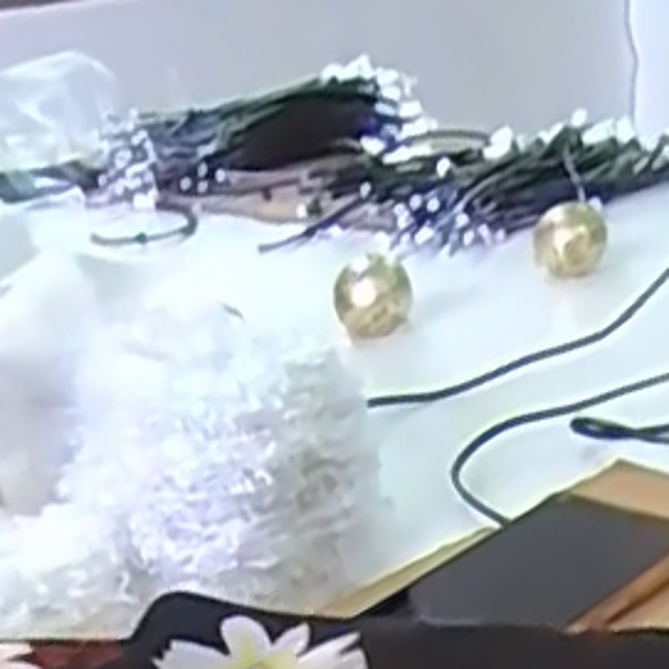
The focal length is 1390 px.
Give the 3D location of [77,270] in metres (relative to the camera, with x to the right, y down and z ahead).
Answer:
(-0.132, -0.033, 0.713)

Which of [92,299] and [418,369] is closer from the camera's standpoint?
[92,299]

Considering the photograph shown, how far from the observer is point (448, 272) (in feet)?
4.248

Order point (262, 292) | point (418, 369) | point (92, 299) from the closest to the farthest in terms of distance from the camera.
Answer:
point (92, 299) → point (418, 369) → point (262, 292)

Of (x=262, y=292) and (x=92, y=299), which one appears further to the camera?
(x=262, y=292)

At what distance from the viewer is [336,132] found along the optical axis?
1.938 meters

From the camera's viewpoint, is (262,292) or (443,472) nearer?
(443,472)

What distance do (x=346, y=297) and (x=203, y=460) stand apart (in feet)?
1.463

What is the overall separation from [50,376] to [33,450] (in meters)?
0.039

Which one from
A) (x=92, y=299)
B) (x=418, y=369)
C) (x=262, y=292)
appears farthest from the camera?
(x=262, y=292)

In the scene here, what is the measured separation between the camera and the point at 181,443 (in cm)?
59.1

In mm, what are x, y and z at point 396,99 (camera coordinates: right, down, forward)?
(87, -331, 1984)

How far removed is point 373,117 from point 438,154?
198 millimetres

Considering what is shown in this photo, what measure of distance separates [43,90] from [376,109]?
58.9 centimetres

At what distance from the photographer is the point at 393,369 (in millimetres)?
1021

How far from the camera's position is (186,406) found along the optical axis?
592mm

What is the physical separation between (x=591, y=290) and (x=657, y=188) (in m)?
0.371

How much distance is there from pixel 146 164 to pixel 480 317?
2.678ft

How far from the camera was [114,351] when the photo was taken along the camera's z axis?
616mm

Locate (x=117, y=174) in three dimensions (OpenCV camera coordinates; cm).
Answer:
(-29.3, -21.5, 187.6)

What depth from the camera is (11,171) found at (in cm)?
197.0

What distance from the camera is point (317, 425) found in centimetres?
62.6

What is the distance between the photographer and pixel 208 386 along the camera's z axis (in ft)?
1.952
